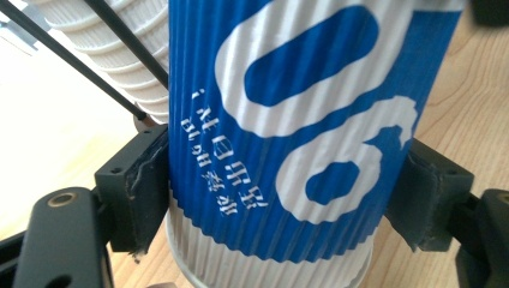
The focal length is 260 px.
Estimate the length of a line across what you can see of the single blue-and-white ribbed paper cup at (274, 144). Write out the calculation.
Physical span ≈ 6.1 cm
Opposite edges: (169, 144), (409, 144)
Span in the image = 409 − 169 = 240 px
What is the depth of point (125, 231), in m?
0.072
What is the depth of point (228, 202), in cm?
6.6
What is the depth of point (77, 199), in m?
0.066
